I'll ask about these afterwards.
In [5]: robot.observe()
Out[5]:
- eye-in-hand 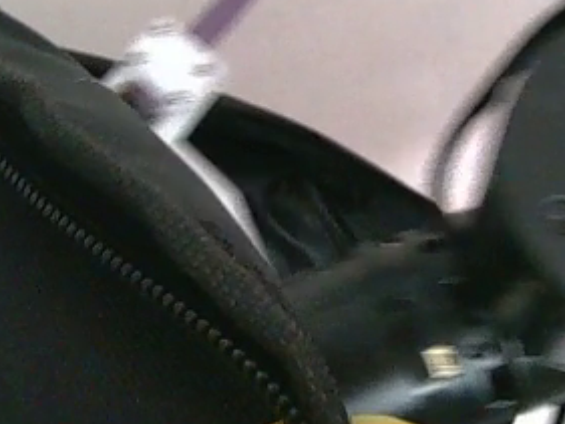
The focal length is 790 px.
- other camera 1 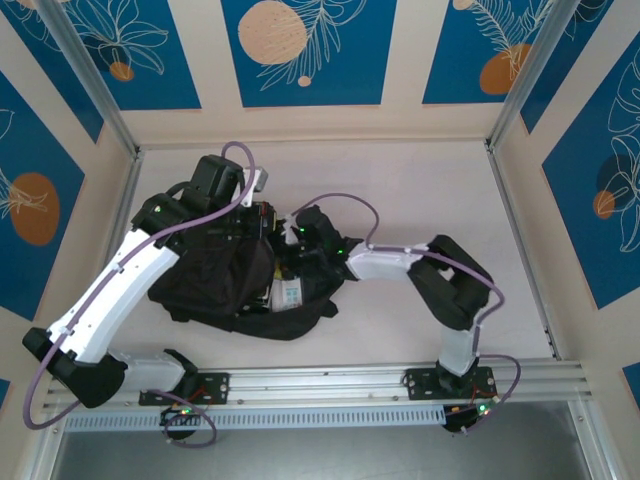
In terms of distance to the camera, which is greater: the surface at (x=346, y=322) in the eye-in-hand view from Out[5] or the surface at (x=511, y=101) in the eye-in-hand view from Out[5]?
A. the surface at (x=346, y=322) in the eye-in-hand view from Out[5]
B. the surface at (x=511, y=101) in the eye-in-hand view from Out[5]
A
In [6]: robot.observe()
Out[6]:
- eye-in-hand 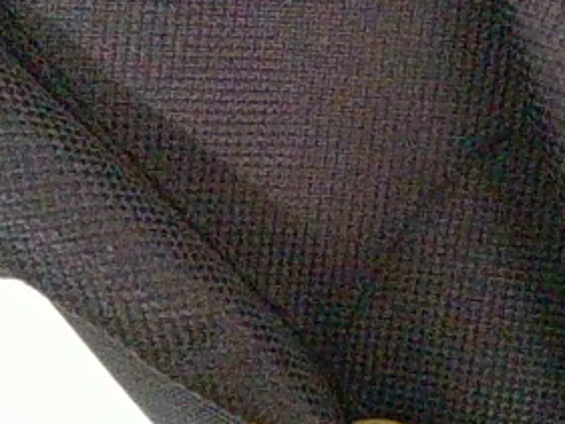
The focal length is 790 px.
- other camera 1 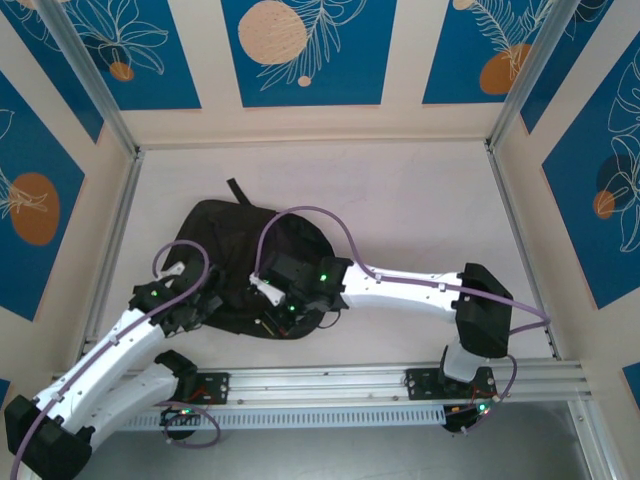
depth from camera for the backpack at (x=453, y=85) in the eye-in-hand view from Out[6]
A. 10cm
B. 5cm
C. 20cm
A
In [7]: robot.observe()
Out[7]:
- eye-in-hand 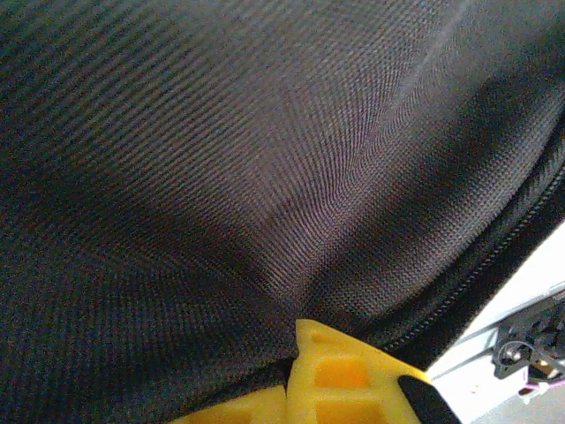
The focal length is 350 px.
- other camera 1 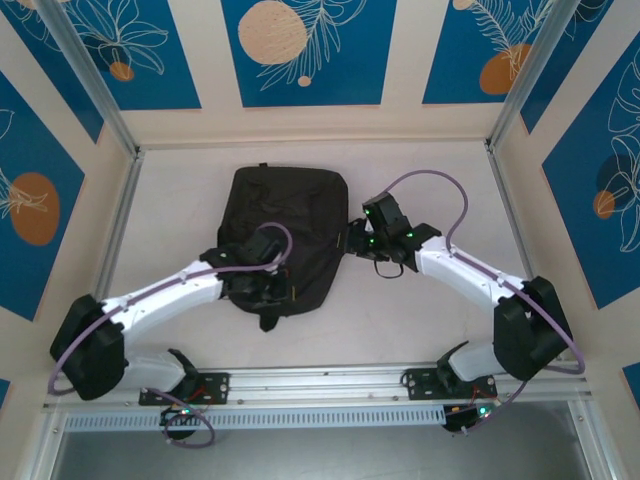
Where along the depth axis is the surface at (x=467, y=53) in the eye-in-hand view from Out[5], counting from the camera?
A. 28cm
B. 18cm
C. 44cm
C
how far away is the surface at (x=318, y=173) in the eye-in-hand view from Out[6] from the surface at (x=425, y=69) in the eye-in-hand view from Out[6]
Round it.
2cm
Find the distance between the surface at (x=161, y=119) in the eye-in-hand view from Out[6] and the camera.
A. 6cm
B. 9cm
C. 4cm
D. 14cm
B
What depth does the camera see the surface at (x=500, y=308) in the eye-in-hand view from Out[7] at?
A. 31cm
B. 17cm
A
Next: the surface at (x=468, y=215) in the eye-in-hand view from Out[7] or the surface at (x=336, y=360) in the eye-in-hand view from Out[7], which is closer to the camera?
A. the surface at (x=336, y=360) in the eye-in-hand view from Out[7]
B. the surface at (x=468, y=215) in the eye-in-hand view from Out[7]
A
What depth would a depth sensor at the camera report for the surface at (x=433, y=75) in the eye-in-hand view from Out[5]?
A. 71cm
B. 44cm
B
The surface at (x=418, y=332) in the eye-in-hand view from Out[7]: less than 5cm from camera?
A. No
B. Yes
A
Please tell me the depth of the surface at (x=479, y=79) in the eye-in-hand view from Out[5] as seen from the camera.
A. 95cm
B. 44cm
B
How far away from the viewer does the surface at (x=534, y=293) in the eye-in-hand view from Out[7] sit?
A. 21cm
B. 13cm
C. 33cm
C
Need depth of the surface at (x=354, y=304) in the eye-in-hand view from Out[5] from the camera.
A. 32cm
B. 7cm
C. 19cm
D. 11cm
C
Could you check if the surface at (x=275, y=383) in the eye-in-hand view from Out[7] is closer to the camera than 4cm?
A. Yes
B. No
B
